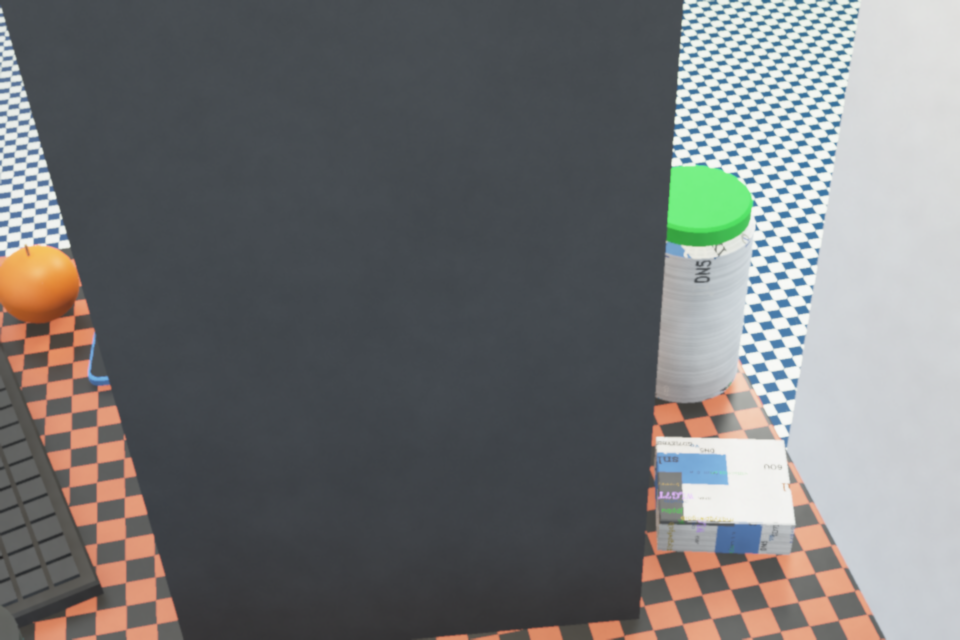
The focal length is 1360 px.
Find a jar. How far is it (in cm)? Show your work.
Pixel: (704, 283)
Opposite edges: (698, 401), (715, 169)
Size in pixels = √((715 - 698)² + (401 - 169)²) = 233 px
Real size ≈ 16.1 cm
Depth = focal length × real size / size in pixels = 1360 × 16.1 / 233 = 94.0 cm
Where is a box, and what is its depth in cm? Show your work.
Pixel: (723, 496)
Opposite edges: (722, 552), (726, 439)
Size in pixels = √((726 - 722)² + (552 - 439)²) = 113 px
Real size ≈ 7.5 cm
Depth = focal length × real size / size in pixels = 1360 × 7.5 / 113 = 90.3 cm
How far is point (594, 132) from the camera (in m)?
0.586
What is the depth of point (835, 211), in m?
1.248
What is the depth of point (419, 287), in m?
0.633
